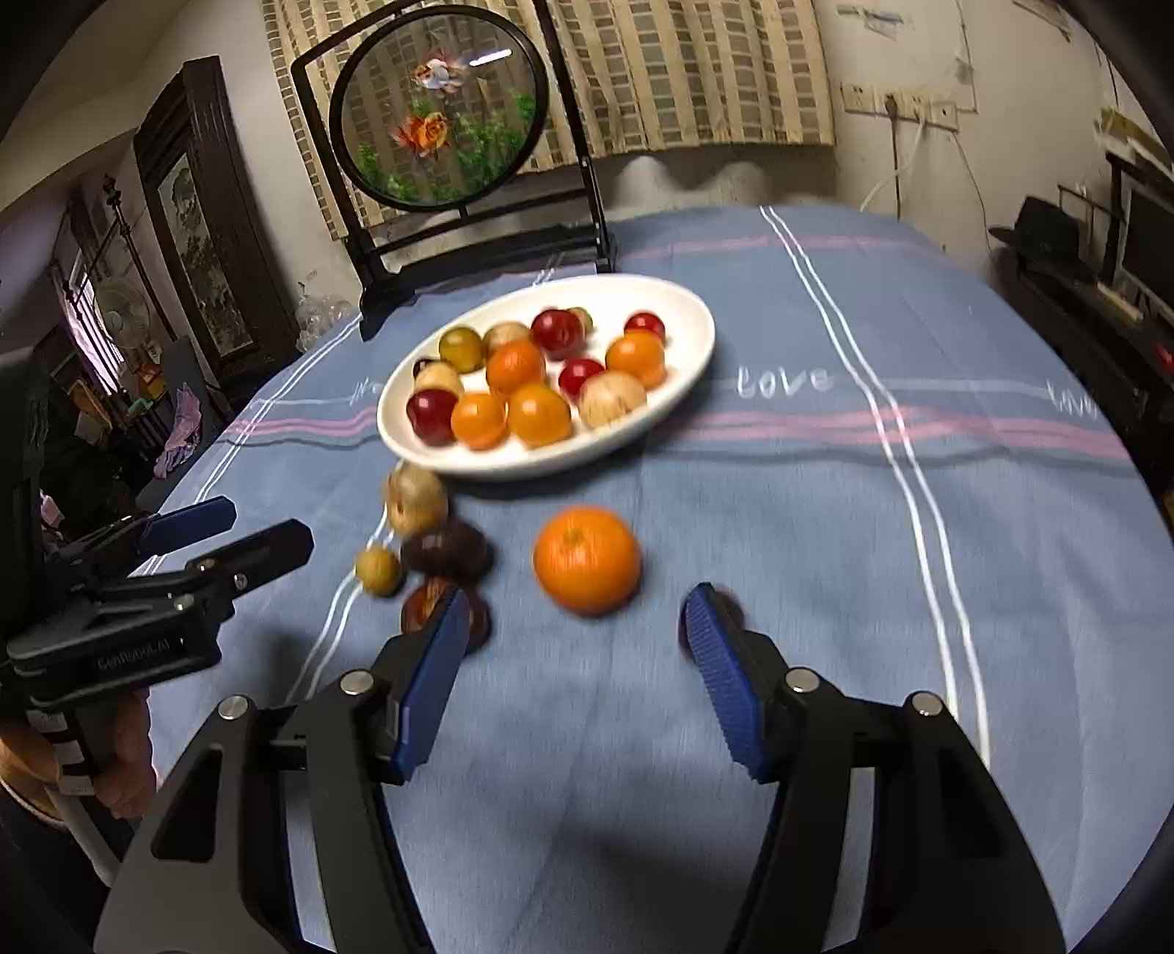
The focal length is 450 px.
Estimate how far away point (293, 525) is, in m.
0.141
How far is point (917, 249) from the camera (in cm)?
37.1
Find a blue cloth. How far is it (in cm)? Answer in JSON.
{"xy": [580, 806], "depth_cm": 13.3}
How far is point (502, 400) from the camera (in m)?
0.287
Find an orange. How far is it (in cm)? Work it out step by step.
Position in the image: (585, 555)
Endpoints: (549, 521), (626, 599)
Size in pixels = √((626 - 549)² + (599 - 521)²) = 110 px
Actual size ≈ 4.6 cm
Depth = focal length × actual size / size in pixels = 450 × 4.6 / 110 = 18.8 cm
